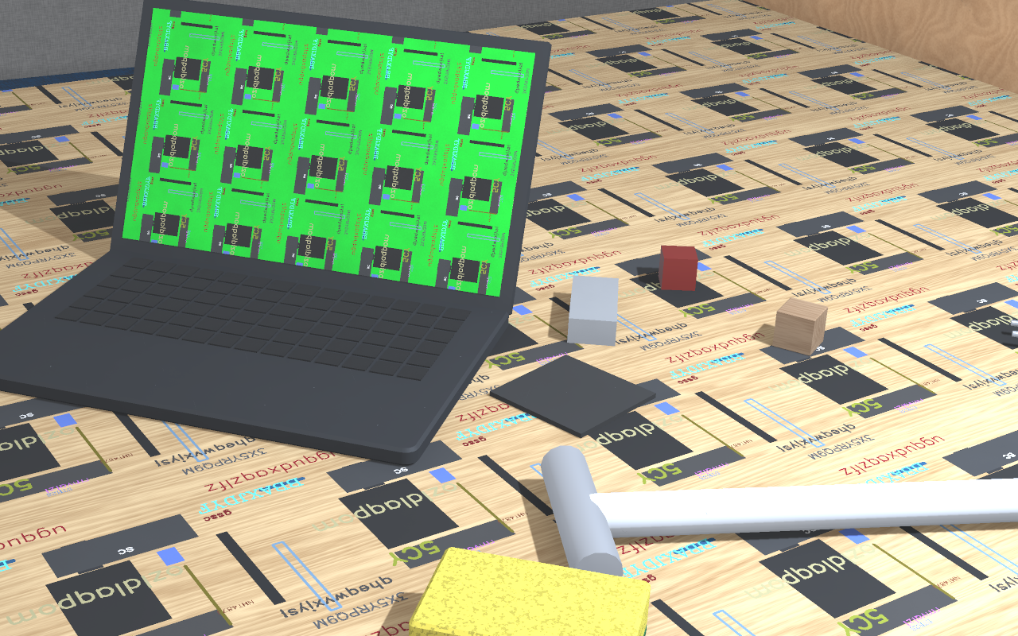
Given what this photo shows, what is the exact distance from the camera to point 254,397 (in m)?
0.960

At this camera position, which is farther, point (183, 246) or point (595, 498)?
point (183, 246)

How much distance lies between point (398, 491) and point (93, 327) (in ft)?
0.918

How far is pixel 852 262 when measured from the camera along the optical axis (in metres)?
1.228

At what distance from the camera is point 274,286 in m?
1.109

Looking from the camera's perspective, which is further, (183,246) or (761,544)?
(183,246)

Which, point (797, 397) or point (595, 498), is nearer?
point (595, 498)

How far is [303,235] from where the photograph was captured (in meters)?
1.124

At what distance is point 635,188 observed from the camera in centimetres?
136.2

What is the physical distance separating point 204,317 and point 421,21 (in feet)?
10.997

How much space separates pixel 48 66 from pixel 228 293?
2.982 m

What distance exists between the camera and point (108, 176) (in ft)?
4.371

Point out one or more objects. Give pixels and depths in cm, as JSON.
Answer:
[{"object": "cube", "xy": [800, 326], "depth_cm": 106.8}, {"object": "block", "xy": [593, 311], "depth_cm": 108.0}]

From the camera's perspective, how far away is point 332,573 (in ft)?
2.670

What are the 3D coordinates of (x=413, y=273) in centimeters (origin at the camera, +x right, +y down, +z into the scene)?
(-6.9, -3.2, 110.5)

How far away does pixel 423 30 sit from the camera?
3.613 feet

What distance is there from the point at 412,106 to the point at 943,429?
0.430 meters

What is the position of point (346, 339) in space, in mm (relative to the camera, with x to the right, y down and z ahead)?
(-110, 15, 1037)
